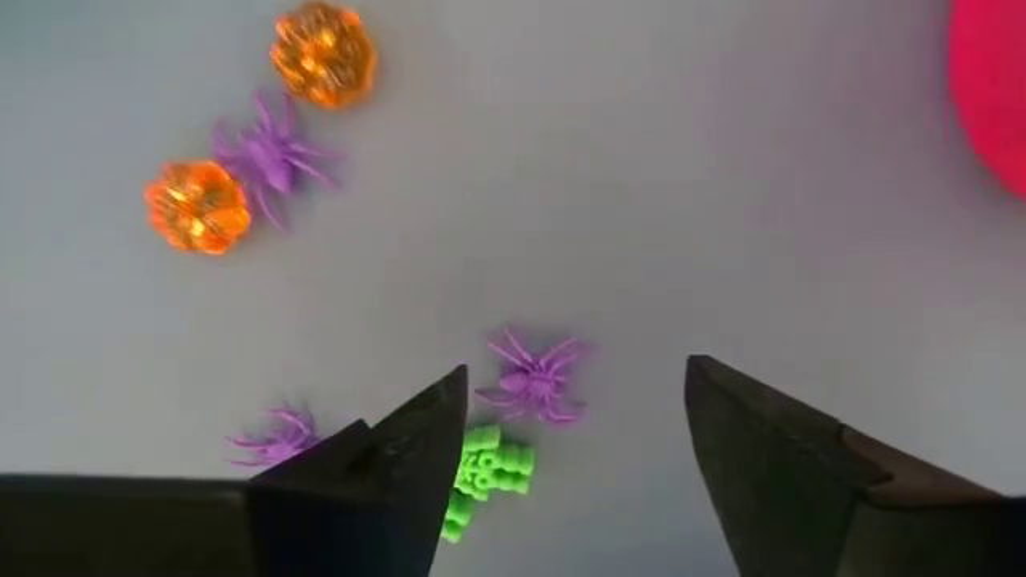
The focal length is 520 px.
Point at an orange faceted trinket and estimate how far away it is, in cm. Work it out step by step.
Location: (323, 48)
Edges: (283, 76), (366, 35)
Size in pixels = √((366 − 283)² + (76 − 35)²) = 93 px
Actual size ≈ 2.2 cm
Distance from the camera = focal length × actual size ÷ size in pixels = 520 × 2.2 ÷ 93 = 12.3 cm
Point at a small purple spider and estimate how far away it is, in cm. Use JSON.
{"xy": [533, 385], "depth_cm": 14.4}
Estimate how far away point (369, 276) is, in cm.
13.9
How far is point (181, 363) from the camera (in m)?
0.146
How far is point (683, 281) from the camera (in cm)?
13.7
